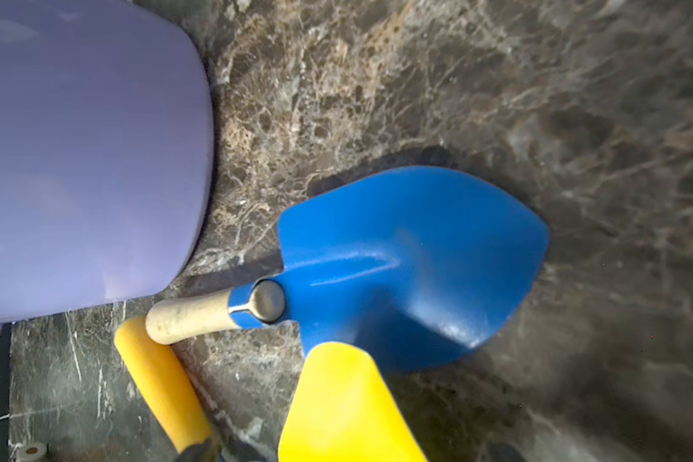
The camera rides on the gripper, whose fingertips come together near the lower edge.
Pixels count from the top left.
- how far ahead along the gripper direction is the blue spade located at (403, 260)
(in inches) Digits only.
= 2.0
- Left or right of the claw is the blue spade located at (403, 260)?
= right
